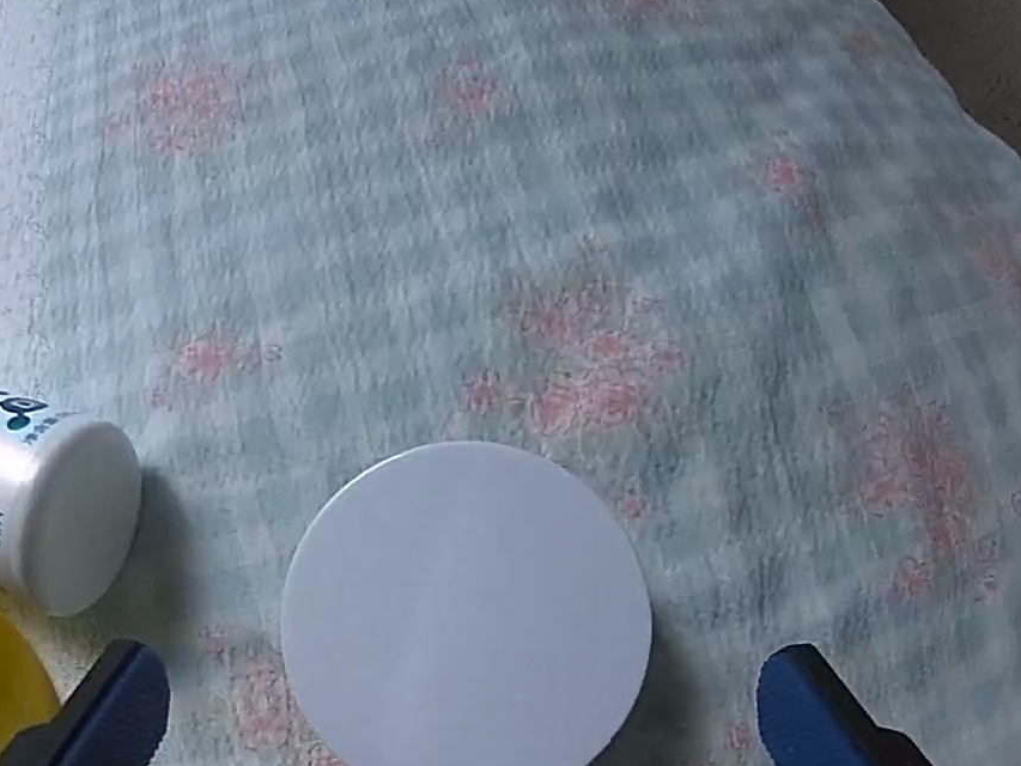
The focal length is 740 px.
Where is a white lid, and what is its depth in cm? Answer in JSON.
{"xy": [467, 603], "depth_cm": 13.1}
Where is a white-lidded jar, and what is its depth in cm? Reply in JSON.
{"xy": [22, 490], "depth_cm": 13.9}
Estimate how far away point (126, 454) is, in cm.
16.8
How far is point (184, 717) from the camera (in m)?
0.166
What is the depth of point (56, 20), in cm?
23.8
